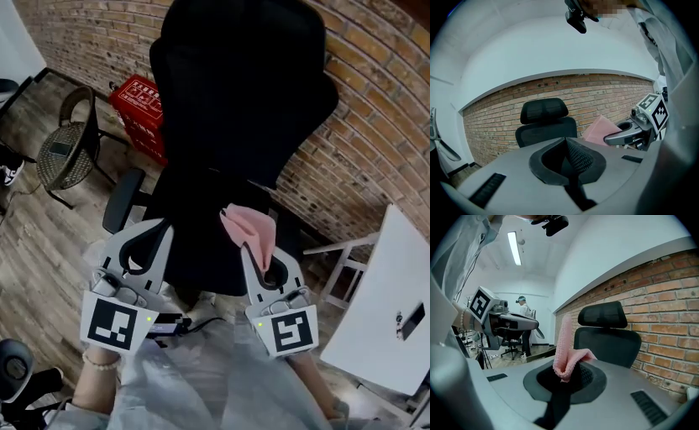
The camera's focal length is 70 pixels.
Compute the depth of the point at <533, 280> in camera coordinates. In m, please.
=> I'd estimate 2.65 m.
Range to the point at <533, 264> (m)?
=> Its depth is about 2.08 m.
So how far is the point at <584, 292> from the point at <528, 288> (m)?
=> 2.81 m
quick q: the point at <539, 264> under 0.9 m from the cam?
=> No
